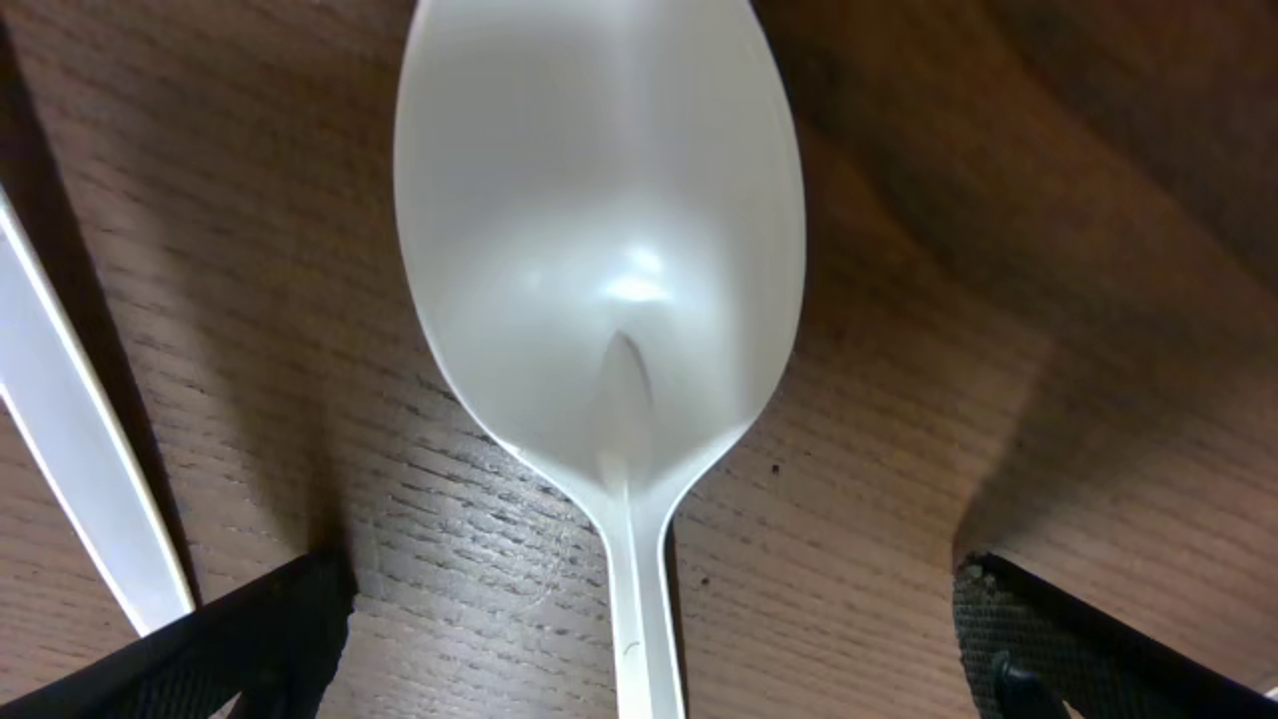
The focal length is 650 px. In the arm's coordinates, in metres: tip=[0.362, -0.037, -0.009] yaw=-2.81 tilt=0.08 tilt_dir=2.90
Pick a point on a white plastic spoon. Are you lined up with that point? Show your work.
White plastic spoon: at (602, 182)
Where the gripper would land: (637, 590)
Error right in the image ≈ -0.004 m
Error up in the image ≈ 0.059 m
Image right, in the arm's axes = (cos(yaw), sin(yaw)) = (cos(-2.81), sin(-2.81)) = (-0.946, -0.326)
Image up, in the arm's axes = (-sin(yaw), cos(yaw)) = (0.326, -0.946)
Move = error right · image right + error up · image up = -0.004 · (-0.946, -0.326) + 0.059 · (0.326, -0.946) = (0.023, -0.055) m
New position = tip + move = (0.362, -0.037) + (0.023, -0.055) = (0.385, -0.092) m
Length of the move = √(0.023² + (-0.055)²) = 0.060 m
Lined up (within 0.02 m)? 0.060 ≥ 0.02, so no
